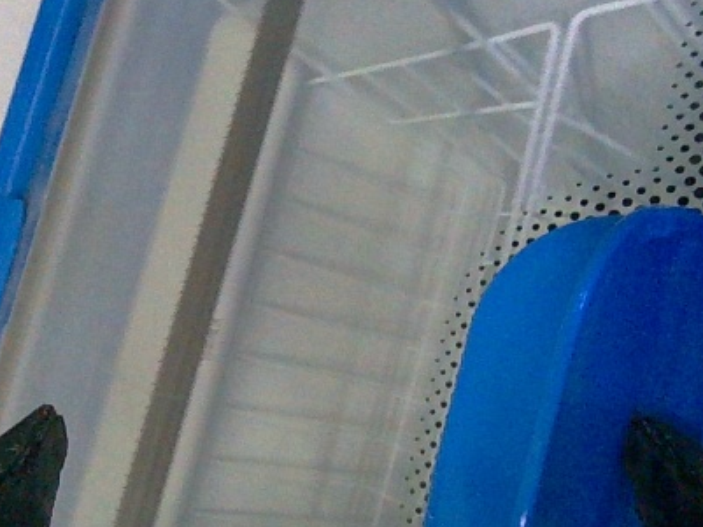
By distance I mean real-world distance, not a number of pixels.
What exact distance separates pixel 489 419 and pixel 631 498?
2.4 cm

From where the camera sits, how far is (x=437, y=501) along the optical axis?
4.09 inches

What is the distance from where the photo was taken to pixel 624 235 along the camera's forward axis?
0.10m

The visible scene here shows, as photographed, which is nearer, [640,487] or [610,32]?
[640,487]

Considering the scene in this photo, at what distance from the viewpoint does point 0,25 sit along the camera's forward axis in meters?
0.45

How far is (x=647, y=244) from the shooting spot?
103 millimetres

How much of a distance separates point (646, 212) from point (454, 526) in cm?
5.2

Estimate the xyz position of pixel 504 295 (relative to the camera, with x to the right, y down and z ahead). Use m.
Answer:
(0.023, 0.005, 0.112)

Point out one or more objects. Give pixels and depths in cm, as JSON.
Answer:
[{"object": "handle", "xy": [596, 440], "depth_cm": 9.9}]

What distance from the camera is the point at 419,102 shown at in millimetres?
481

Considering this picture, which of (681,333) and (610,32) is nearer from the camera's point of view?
(681,333)

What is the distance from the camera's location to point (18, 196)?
41.8cm

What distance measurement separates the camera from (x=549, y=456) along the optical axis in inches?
3.64

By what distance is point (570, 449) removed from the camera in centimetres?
9.5

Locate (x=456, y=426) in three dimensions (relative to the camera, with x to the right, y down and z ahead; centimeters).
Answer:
(1.6, 2.4, 10.6)

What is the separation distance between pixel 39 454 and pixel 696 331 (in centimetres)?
9.5

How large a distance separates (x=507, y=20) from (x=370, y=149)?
0.15 meters
